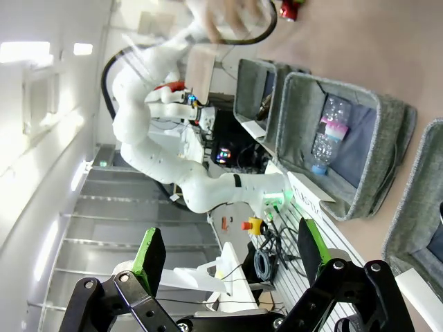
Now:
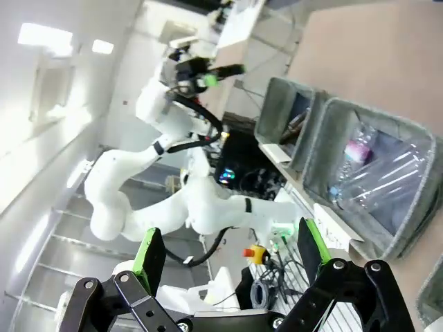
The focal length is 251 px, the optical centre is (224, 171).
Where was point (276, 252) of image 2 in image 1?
[271, 222]
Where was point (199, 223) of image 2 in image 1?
[193, 202]
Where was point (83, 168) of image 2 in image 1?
[84, 169]
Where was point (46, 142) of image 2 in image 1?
[43, 151]
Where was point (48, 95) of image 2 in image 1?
[38, 106]
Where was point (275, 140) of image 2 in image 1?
[253, 117]
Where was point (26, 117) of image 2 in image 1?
[20, 131]
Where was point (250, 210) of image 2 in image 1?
[240, 185]
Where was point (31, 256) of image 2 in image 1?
[47, 264]
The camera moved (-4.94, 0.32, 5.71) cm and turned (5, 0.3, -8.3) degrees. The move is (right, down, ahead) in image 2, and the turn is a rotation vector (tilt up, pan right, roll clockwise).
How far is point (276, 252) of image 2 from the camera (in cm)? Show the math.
Same point in image 1: (271, 222)
Lens distortion: too large to triangulate
Estimated depth: about 84.8 cm
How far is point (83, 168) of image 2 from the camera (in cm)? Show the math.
Same point in image 1: (84, 169)
Lens distortion: too large to triangulate
Estimated depth: about 425.5 cm
